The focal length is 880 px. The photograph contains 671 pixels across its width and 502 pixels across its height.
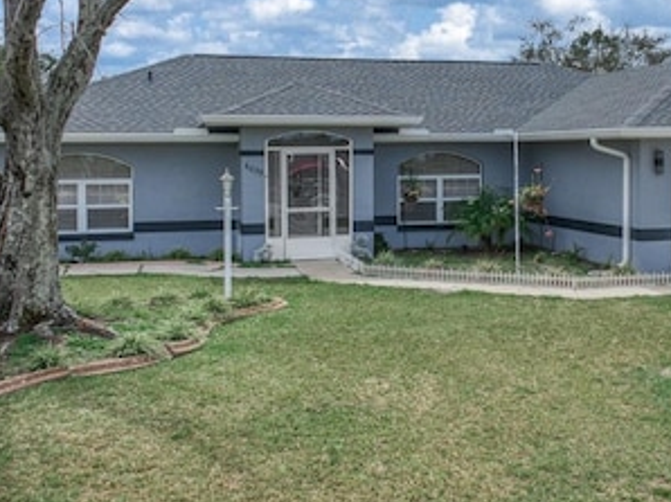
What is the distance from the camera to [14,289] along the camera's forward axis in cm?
969

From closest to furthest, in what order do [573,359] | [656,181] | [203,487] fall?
[203,487] < [573,359] < [656,181]

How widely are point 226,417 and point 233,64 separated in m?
15.3

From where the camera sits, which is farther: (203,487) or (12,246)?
(12,246)

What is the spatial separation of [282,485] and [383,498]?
68 cm

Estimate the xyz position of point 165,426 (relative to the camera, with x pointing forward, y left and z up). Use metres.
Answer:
(7.04, 1.26, -1.31)

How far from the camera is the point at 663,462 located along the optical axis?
19.5 feet

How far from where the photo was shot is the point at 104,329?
32.3ft

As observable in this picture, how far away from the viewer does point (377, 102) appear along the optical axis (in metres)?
19.3

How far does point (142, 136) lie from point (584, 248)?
8.56 meters

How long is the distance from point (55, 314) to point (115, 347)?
0.99 m

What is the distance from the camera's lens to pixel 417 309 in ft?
38.1

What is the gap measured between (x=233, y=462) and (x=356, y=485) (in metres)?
0.94

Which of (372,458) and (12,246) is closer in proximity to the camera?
(372,458)

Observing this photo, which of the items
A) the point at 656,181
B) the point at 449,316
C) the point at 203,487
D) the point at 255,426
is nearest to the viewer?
the point at 203,487

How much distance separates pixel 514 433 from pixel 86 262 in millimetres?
12143

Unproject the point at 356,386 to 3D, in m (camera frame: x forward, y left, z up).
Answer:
(8.02, -0.21, -1.19)

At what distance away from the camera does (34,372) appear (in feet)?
27.8

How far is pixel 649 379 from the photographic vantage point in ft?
26.0

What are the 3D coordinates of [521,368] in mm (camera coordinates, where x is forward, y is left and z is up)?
(8539, -1812, -1131)

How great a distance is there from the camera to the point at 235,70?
2079 cm

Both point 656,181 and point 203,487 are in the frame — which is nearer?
point 203,487

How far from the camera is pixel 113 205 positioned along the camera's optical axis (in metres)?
17.6
